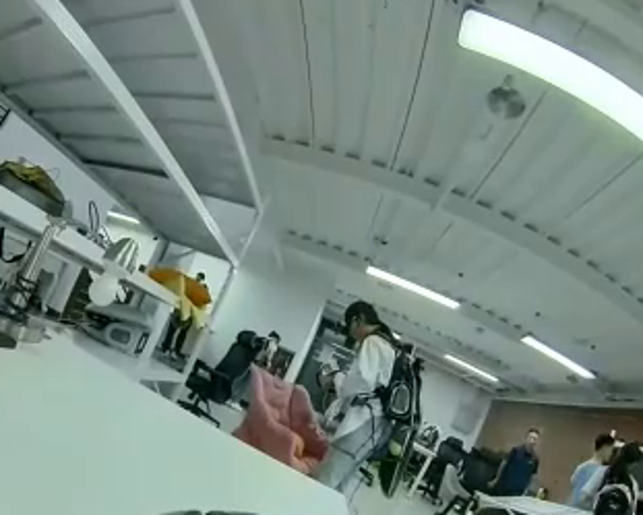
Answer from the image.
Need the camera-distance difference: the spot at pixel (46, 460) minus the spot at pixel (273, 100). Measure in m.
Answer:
Approx. -2.46 m
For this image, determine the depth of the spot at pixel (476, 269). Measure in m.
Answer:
Approx. 3.84 m
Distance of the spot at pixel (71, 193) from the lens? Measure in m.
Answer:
Approx. 3.34 m
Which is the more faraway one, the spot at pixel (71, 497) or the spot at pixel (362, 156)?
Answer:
The spot at pixel (362, 156)
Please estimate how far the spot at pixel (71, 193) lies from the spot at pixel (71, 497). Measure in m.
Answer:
Approx. 4.53 m
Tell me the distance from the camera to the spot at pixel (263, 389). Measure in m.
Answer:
Approx. 1.97 m
